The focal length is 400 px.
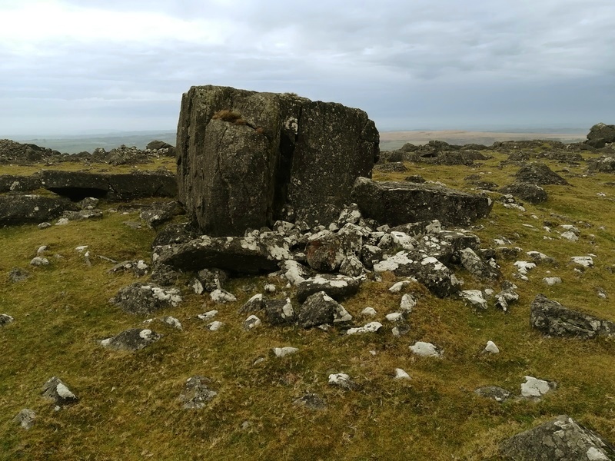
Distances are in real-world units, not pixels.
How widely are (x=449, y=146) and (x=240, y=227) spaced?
61041 millimetres

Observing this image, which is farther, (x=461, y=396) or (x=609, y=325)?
(x=609, y=325)

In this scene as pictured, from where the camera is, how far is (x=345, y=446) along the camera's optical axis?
670cm

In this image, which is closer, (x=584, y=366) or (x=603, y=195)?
(x=584, y=366)

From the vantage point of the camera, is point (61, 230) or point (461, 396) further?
point (61, 230)

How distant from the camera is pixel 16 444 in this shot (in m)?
6.78

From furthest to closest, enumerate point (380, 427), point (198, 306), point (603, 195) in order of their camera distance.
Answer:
point (603, 195), point (198, 306), point (380, 427)

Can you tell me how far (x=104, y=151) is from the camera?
5191 centimetres

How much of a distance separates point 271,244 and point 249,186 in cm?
299

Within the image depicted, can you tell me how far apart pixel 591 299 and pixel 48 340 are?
48.7ft

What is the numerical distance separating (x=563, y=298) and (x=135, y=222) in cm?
1743

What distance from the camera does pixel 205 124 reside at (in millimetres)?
16875

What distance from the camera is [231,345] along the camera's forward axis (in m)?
9.53

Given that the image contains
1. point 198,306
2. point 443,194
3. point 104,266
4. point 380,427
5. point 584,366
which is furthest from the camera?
point 443,194

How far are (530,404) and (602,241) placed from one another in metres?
14.5

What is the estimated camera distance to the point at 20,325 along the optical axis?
10648mm

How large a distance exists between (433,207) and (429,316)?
8283mm

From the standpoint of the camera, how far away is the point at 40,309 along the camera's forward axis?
11500 millimetres

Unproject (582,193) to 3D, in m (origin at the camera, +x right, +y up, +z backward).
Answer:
(20.43, 2.77, -29.89)

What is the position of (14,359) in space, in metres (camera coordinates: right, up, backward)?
(-6.75, -2.96, -9.25)

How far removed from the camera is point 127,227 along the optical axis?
18.5 meters

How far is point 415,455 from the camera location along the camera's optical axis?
6457 mm

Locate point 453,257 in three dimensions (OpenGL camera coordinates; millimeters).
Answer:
(4877, -888, -13461)
